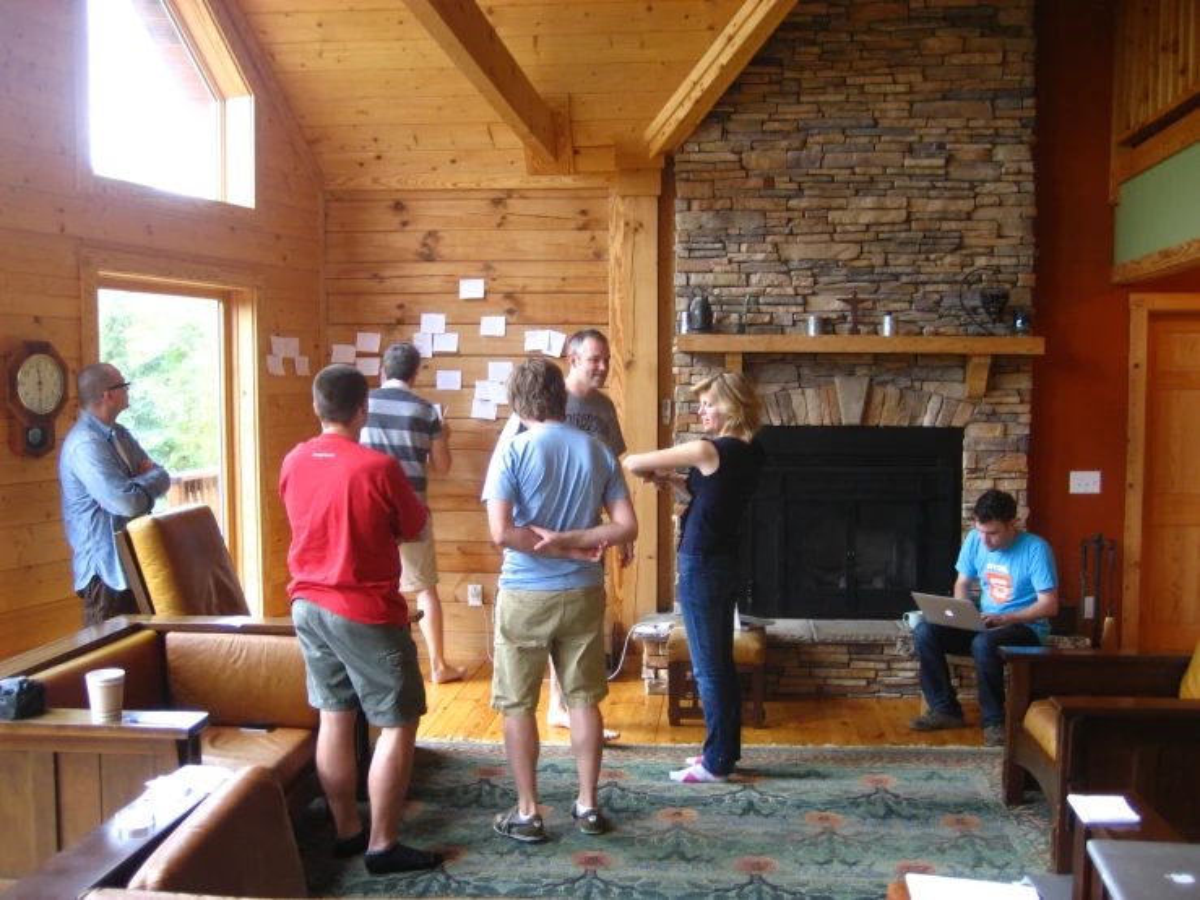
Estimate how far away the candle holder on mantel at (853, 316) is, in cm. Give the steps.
Opposite edges: (854, 293), (854, 335)
Actual size ~ 19.1 cm
Size in pixels = 335 - 293 = 42 px
Focal length ~ 1040 px
Depth = focal length * actual size / size in pixels = 1040 * 19.1 / 42 = 473.0 cm
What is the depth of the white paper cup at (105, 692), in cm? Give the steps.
Opposite edges: (105, 668), (105, 723)
Actual size ~ 12.3 cm
Size in pixels = 723 - 668 = 55 px
Depth = focal length * actual size / size in pixels = 1040 * 12.3 / 55 = 232.6 cm
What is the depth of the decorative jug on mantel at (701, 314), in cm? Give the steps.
Opposite edges: (699, 290), (701, 333)
Actual size ~ 19.5 cm
Size in pixels = sqrt((701 - 699)**2 + (333 - 290)**2) = 43 px
Depth = focal length * actual size / size in pixels = 1040 * 19.5 / 43 = 471.6 cm
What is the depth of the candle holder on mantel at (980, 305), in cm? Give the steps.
Opposite edges: (981, 271), (981, 333)
Actual size ~ 27.9 cm
Size in pixels = 333 - 271 = 62 px
Depth = focal length * actual size / size in pixels = 1040 * 27.9 / 62 = 468.0 cm
